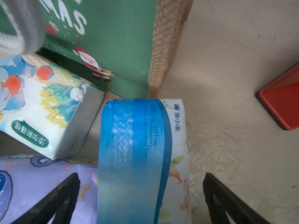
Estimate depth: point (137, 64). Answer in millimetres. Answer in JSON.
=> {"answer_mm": 108}
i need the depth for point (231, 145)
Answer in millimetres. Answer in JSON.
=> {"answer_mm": 185}
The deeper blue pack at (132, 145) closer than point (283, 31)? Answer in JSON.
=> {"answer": true}
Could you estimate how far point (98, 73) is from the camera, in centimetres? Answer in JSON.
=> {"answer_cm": 17.8}
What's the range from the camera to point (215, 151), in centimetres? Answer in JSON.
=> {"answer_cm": 18.3}
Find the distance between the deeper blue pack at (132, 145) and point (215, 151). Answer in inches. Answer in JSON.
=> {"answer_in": 5.7}
